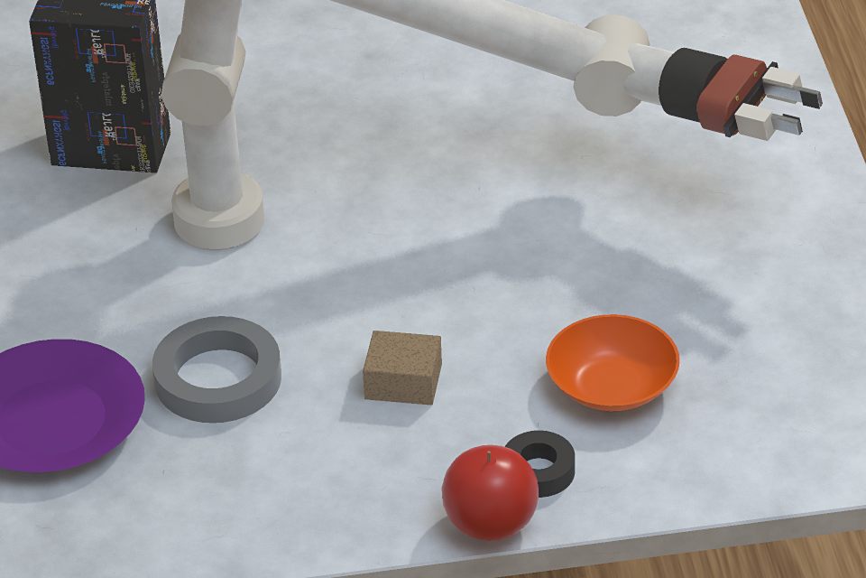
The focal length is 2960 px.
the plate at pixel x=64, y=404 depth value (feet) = 9
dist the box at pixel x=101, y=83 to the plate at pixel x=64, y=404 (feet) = 1
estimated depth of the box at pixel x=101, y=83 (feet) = 9
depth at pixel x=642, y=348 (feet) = 9
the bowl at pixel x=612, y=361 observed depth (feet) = 9
